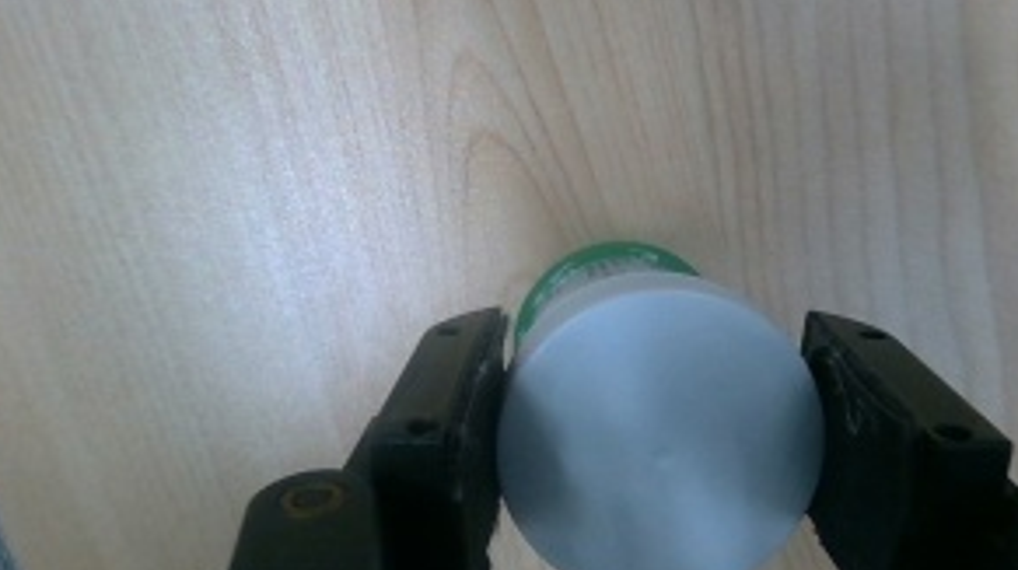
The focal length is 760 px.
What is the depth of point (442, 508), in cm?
7.4
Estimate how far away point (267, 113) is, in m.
0.150
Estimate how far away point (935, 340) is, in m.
0.171
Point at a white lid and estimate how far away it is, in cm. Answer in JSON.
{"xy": [662, 421], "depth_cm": 8.7}
